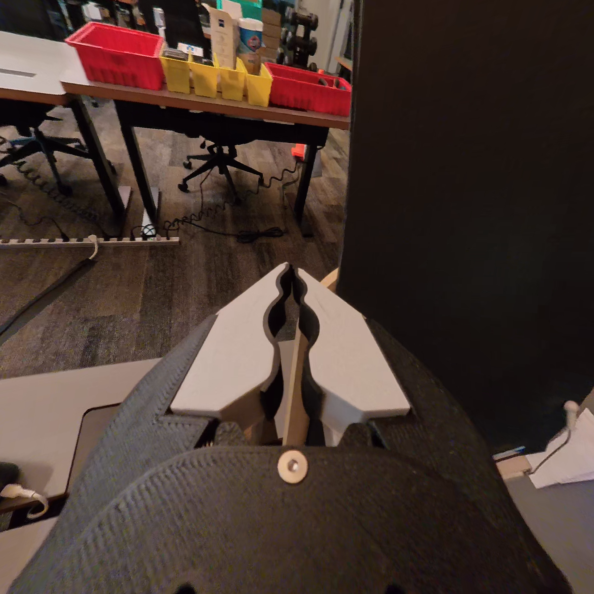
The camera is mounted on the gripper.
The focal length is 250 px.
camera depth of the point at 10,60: 99.7 cm
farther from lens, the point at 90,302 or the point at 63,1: the point at 63,1
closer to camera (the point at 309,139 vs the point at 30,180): the point at 309,139
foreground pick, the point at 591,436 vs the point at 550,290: the point at 550,290
